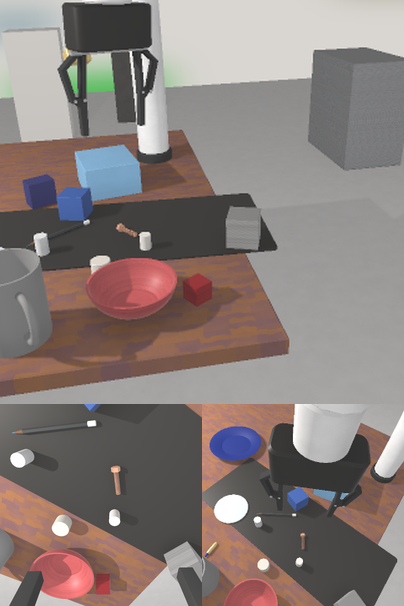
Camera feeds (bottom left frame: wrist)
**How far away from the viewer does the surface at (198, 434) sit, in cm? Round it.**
26

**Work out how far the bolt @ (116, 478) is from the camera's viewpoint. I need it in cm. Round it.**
29

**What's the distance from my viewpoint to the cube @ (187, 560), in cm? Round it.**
31

